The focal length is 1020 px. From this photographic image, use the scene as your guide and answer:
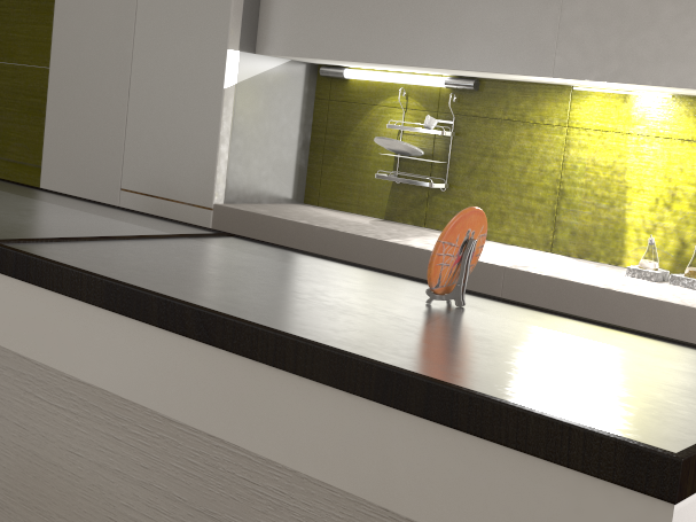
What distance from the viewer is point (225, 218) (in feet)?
11.9

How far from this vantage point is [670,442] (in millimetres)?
1203

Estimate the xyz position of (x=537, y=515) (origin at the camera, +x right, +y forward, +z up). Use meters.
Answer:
(0.23, 1.26, -0.31)

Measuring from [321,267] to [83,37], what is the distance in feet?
7.66

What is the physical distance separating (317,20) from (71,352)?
1.90m

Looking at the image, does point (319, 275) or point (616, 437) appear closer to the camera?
point (616, 437)

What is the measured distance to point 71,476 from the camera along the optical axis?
2270 millimetres

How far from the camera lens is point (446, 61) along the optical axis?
312 cm

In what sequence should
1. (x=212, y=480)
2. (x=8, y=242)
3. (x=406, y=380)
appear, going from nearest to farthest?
(x=406, y=380), (x=212, y=480), (x=8, y=242)

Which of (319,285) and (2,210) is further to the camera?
(2,210)

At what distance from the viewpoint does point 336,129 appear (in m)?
3.87

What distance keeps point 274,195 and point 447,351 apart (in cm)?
239

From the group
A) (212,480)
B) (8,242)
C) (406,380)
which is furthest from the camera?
(8,242)

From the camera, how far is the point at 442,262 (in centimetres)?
187

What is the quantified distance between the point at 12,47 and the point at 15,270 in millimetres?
2746

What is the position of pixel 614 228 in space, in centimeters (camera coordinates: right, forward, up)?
(83, 313, 10)

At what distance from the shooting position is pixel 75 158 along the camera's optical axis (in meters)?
4.18

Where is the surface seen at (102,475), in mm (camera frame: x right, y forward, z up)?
(-513, 2196, -449)

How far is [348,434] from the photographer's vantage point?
1463mm

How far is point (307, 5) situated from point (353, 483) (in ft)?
7.75

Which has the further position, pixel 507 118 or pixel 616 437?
pixel 507 118

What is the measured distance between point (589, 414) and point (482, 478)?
6.3 inches

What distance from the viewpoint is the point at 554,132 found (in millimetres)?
3256
